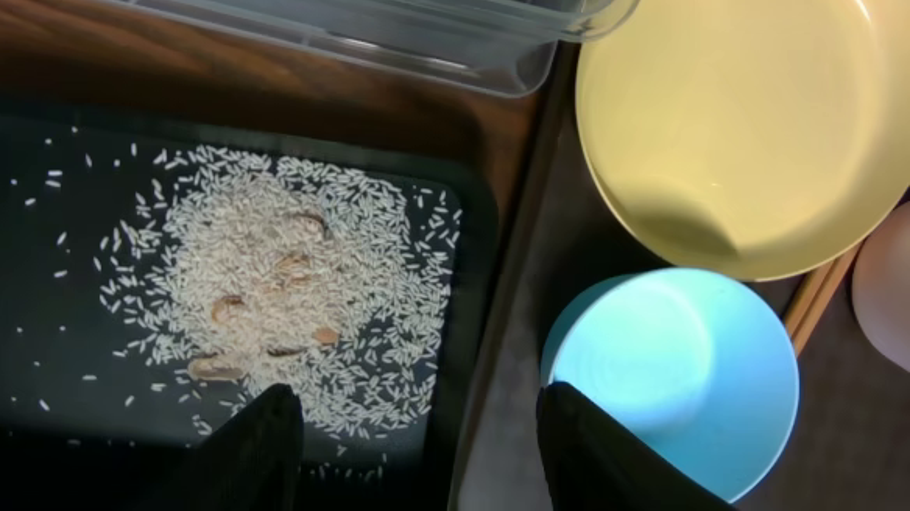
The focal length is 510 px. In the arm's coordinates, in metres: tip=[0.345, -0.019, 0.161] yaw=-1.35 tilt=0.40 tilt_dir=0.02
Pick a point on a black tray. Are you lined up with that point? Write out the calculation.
Black tray: at (17, 469)
Spot straight below the gripper: (386, 275)
Error right in the picture ≈ -0.188 m
Error up in the picture ≈ -0.100 m
Picture right, in the arm's axes = (cos(yaw), sin(yaw)) = (cos(-1.35), sin(-1.35)) = (0.219, -0.976)
Picture up, in the arm's axes = (-sin(yaw), cos(yaw)) = (0.976, 0.219)
Move = error right · picture right + error up · picture up = -0.188 · (0.219, -0.976) + (-0.100) · (0.976, 0.219) = (-0.139, 0.162) m
Target = tip + move = (0.345, -0.019) + (-0.139, 0.162) = (0.206, 0.143) m
Distance to move = √((-0.139)² + 0.162²) = 0.213 m
Lined up (within 0.02 m)? 0.213 ≥ 0.02, so no
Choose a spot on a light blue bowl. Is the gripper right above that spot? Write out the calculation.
Light blue bowl: at (669, 345)
Spot straight below the gripper: (386, 275)
Error right in the picture ≈ 0.154 m
Error up in the picture ≈ -0.038 m
Picture right, in the arm's axes = (cos(yaw), sin(yaw)) = (cos(-1.35), sin(-1.35)) = (0.219, -0.976)
Picture up, in the arm's axes = (-sin(yaw), cos(yaw)) = (0.976, 0.219)
Move = error right · picture right + error up · picture up = 0.154 · (0.219, -0.976) + (-0.038) · (0.976, 0.219) = (-0.003, -0.159) m
Target = tip + move = (0.345, -0.019) + (-0.003, -0.159) = (0.342, -0.178) m
Distance to move = √((-0.003)² + (-0.159)²) = 0.159 m
Lined up (within 0.02 m)? 0.159 ≥ 0.02, so no
